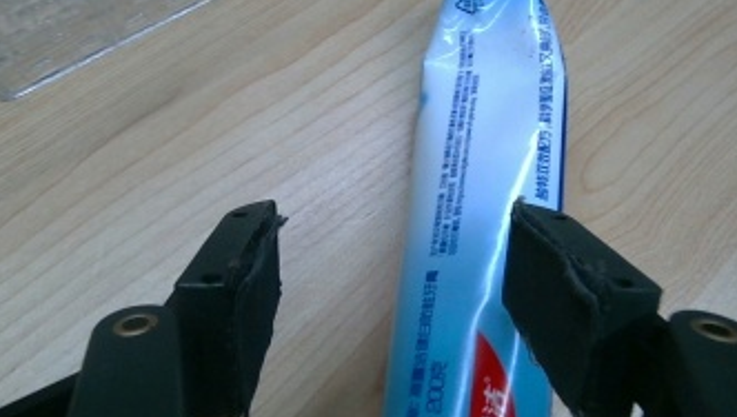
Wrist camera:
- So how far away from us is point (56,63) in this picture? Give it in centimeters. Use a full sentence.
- The range from the camera to point (56,63) is 17.6 cm.
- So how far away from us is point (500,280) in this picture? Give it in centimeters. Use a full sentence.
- The range from the camera to point (500,280) is 10.7 cm.
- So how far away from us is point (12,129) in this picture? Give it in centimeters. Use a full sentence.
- The range from the camera to point (12,129) is 17.0 cm.
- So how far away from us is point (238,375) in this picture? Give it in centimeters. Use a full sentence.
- The range from the camera to point (238,375) is 7.1 cm.
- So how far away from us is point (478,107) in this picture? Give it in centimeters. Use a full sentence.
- The range from the camera to point (478,107) is 14.2 cm.
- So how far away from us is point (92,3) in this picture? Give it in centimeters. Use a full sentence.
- The range from the camera to point (92,3) is 16.8 cm.
